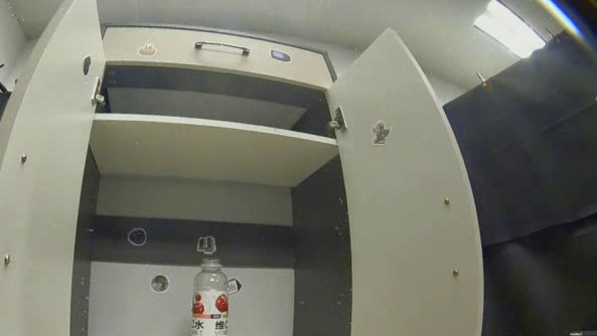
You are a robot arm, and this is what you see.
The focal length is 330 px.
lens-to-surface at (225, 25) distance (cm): 221.4
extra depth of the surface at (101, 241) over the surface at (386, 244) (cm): 10.2
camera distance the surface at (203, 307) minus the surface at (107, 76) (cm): -13.5
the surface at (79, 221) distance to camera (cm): 46.6
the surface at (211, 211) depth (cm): 76.9
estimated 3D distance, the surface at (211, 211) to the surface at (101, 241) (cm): 28.6
